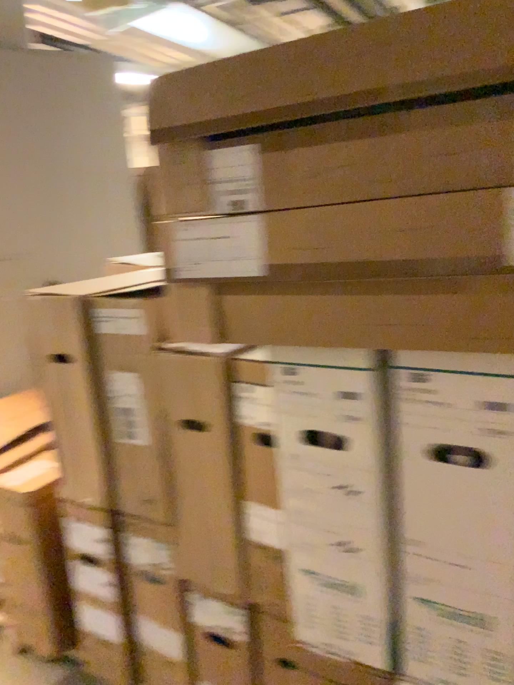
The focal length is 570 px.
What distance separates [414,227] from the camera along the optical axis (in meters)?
0.78

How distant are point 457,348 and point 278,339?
0.92 feet

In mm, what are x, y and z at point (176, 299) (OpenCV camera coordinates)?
(-176, -78, 1267)

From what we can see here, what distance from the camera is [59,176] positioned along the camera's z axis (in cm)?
346

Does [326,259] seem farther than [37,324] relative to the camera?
No

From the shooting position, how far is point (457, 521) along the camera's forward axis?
35.8 inches

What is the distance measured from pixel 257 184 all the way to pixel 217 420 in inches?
26.4

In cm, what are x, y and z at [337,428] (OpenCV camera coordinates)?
(14, 16, 99)

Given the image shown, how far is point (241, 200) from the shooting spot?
2.97 feet

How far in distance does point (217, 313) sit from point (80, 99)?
306cm

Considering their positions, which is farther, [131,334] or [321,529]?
[131,334]

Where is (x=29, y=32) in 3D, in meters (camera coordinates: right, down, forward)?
(-1.31, -1.75, 3.29)

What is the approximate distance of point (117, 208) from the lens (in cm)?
366

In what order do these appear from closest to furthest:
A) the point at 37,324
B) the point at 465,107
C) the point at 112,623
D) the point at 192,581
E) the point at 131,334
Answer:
the point at 465,107, the point at 131,334, the point at 192,581, the point at 112,623, the point at 37,324

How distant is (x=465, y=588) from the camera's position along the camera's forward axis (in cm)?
93

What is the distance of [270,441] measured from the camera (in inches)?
50.8

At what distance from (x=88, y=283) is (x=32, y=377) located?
184 cm

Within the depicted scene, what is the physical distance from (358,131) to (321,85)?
82mm

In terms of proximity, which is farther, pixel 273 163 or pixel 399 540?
pixel 399 540

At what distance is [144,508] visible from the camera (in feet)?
5.36

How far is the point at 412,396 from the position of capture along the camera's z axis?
896mm

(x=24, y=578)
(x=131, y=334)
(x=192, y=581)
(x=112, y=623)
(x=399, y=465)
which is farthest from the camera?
(x=24, y=578)

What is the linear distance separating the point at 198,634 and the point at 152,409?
68 centimetres
